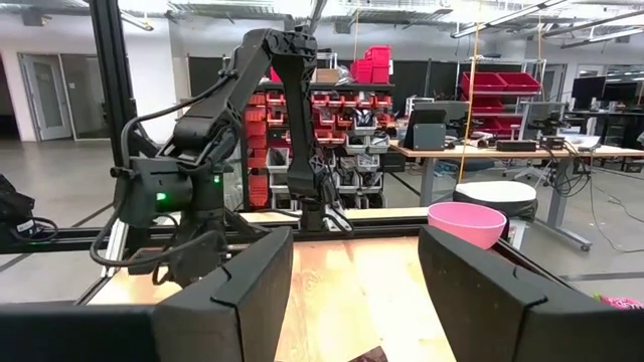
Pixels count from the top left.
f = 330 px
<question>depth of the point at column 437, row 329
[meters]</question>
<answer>0.44 m.</answer>
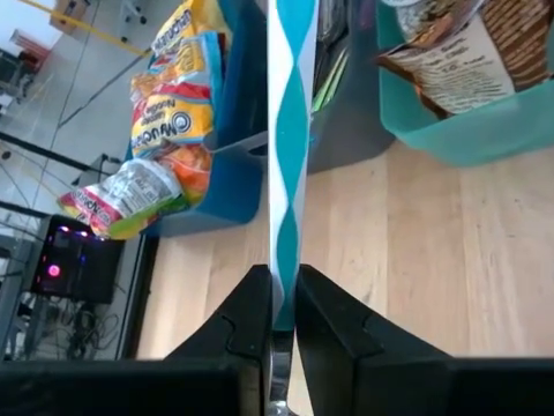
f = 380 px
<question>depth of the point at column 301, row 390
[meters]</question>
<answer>0.26 m.</answer>
